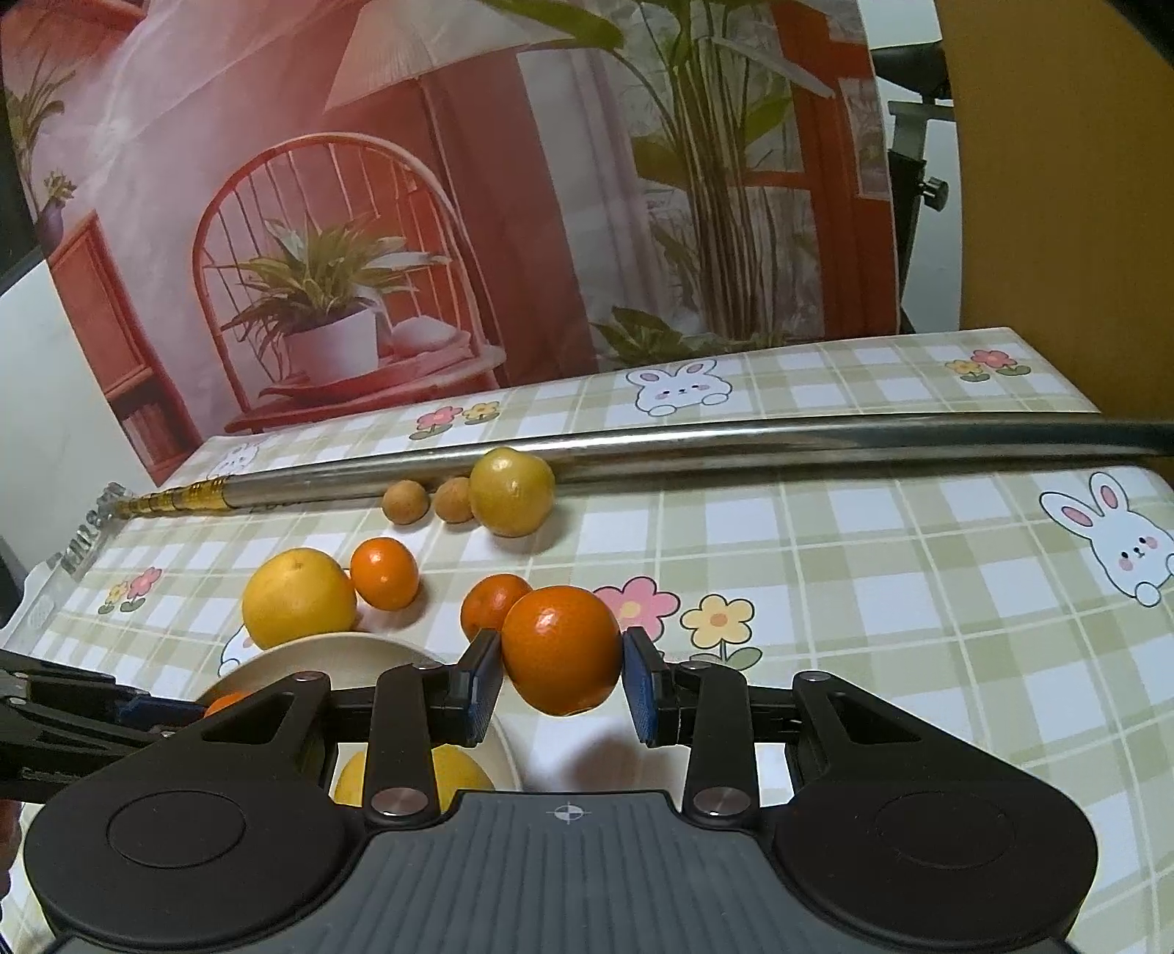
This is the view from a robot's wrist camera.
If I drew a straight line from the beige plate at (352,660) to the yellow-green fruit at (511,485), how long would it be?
12.4cm.
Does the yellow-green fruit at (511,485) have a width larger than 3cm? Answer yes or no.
Yes.
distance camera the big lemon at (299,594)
25.3cm.
